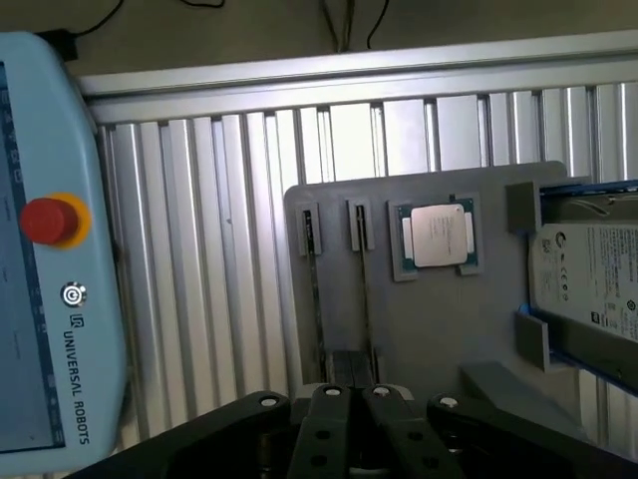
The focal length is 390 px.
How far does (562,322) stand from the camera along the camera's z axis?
0.249 m

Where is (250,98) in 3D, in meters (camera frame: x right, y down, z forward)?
(-0.050, -0.108, 0.289)

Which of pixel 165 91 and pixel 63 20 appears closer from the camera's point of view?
pixel 165 91

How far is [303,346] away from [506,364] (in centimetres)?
15.3

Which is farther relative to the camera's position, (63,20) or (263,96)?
(63,20)

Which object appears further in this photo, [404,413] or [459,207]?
[459,207]

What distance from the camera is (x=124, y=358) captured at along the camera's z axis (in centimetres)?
26.6

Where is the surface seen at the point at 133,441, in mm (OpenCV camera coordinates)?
(-145, 154, 303)

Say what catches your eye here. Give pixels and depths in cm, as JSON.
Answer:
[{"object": "ram", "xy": [363, 288], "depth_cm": 28.9}, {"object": "hard drive", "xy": [588, 278], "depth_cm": 22.1}, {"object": "grey tray", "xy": [428, 329], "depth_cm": 29.1}, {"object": "processor", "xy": [440, 236], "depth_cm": 27.3}]

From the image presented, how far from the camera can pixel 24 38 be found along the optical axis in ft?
0.814

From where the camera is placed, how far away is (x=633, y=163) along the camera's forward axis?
0.958 ft

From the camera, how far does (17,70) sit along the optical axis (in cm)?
24.8

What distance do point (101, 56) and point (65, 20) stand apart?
14.5cm

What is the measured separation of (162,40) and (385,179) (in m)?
1.102

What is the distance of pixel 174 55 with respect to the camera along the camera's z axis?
111.4cm

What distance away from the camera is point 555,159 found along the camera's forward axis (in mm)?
290

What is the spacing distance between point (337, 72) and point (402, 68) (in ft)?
0.158

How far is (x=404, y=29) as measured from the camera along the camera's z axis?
1.067m
